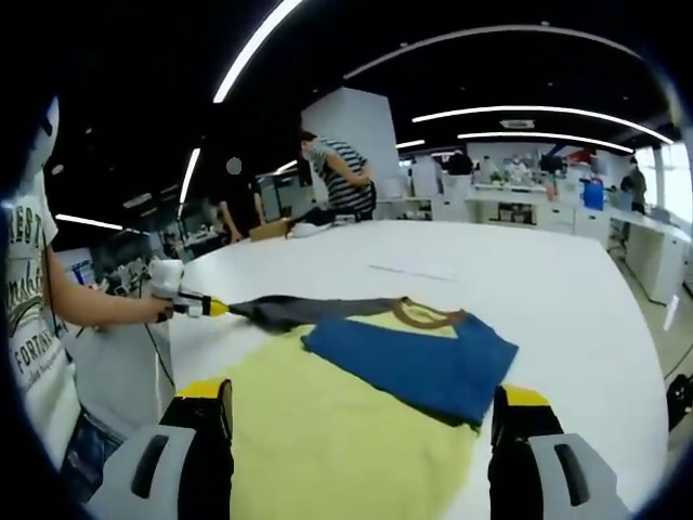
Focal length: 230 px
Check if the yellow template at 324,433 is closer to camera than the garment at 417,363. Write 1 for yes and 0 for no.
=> 1
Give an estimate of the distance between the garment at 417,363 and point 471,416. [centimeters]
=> 10.8 centimeters
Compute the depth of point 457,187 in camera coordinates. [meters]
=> 2.162 meters
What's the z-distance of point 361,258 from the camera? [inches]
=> 29.4 inches
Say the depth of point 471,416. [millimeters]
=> 185 millimeters
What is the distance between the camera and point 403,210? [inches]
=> 118.3 inches
